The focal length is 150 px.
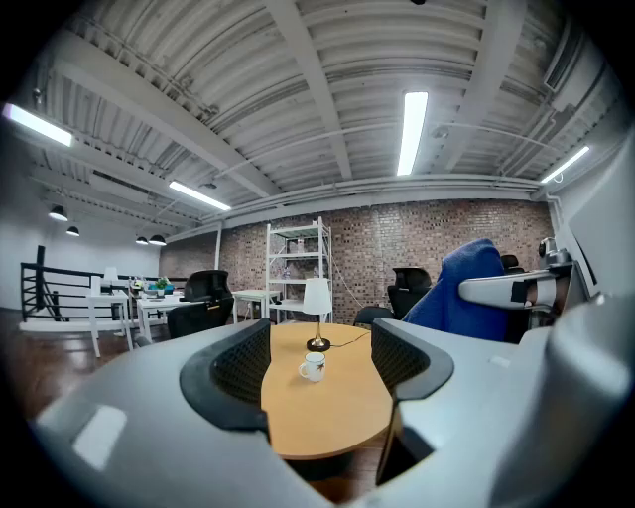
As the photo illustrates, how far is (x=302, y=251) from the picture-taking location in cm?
242.5

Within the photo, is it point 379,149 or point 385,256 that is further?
point 385,256

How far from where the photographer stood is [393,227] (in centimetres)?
248.1

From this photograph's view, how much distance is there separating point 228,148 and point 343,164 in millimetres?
1667

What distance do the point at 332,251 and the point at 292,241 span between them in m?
0.890

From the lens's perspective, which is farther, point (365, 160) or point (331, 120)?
point (365, 160)

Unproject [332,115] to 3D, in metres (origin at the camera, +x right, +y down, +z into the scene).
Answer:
(0.125, -1.354, 1.212)

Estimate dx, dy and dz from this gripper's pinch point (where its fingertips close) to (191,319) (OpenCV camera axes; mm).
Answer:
(-744, 353, 545)

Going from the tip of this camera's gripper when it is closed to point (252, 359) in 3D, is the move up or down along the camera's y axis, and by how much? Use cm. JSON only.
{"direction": "down", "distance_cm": 2.0}

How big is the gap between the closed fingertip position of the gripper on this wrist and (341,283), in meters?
2.605

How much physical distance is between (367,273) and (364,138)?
2089 mm

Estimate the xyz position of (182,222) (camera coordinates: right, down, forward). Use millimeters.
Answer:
(-4365, -839, 3696)

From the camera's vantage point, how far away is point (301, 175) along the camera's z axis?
257.3 cm

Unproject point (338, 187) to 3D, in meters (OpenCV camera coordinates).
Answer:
(0.310, -1.054, 2.411)

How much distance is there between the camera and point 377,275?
8.066 feet

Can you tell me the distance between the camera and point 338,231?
9.132 ft

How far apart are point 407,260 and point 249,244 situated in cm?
336.0

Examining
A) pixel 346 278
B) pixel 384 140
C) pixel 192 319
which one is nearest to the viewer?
pixel 192 319

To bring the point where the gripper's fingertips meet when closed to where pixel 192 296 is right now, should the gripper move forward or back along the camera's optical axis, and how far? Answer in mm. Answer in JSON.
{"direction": "forward", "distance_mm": 529}

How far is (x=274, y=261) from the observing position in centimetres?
302.9

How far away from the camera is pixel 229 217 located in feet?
12.042

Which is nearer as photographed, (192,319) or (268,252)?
(192,319)

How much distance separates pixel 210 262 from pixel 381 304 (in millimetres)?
4281

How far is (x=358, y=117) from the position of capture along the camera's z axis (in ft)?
4.491

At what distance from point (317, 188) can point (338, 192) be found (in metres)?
0.413

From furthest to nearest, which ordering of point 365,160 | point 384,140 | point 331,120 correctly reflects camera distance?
point 365,160, point 384,140, point 331,120

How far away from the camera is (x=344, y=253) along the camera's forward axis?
2.693m
